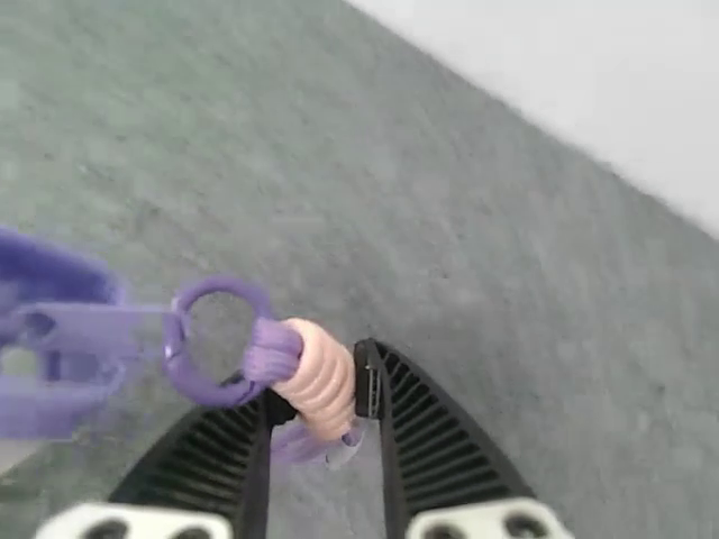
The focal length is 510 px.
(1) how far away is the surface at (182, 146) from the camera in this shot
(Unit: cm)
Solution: 27.9 cm
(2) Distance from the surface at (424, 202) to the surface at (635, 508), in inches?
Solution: 8.6 in
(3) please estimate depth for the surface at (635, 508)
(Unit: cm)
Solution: 29.4 cm
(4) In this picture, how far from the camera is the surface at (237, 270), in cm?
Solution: 26.7 cm
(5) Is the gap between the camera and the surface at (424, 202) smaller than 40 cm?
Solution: Yes
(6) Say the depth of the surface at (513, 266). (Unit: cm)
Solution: 32.3 cm
